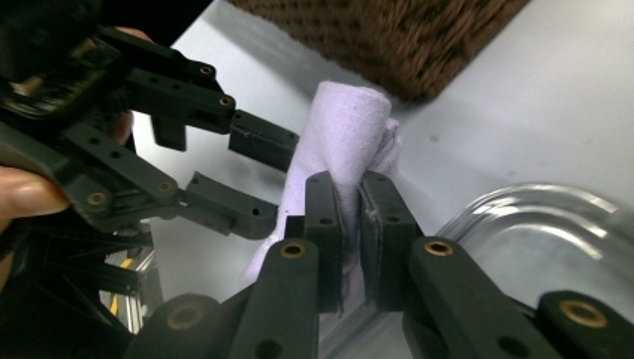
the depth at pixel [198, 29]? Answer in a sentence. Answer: As far as I can tell, pixel [198, 29] is 0.402 meters from the camera.
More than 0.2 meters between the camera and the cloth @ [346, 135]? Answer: no
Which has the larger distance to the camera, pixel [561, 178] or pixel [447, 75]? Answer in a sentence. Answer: In terms of distance to the camera, between pixel [561, 178] and pixel [447, 75] the larger belongs to pixel [447, 75].
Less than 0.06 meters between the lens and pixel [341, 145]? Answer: no
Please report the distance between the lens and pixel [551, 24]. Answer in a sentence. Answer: Relative to the camera, pixel [551, 24] sits at a depth of 0.139 meters.
